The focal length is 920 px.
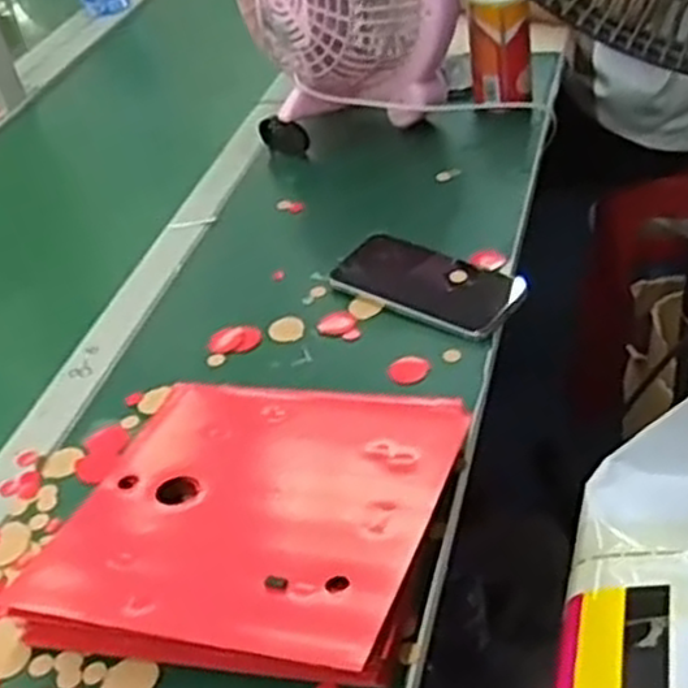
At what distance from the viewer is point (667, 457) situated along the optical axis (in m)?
0.63

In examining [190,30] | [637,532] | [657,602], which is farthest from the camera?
[190,30]

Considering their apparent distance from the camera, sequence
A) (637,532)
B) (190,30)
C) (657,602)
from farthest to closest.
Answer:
(190,30) → (637,532) → (657,602)

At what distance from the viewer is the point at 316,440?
64.4cm

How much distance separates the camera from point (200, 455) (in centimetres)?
65.4

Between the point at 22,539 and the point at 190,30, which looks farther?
the point at 190,30

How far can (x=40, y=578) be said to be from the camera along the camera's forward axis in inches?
23.31

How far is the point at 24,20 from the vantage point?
77.55 inches

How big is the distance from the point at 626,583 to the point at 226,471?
278 millimetres

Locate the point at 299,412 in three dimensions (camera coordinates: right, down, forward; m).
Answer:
(-0.030, 0.050, 0.674)

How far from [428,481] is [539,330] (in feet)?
2.24

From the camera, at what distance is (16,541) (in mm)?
631

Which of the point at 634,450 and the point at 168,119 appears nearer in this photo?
the point at 634,450

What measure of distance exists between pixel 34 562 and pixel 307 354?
24.6cm

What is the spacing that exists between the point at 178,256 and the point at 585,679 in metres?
0.52

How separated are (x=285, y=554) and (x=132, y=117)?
1070mm

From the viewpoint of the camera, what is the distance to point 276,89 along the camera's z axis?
1092mm

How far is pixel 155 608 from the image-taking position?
544 millimetres

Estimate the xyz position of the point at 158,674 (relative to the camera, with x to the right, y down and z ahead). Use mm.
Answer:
(-104, 187, 531)

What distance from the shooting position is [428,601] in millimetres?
543

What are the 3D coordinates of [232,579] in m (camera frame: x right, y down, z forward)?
(-0.065, 0.140, 0.553)

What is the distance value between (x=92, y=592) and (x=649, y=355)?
2.500 feet
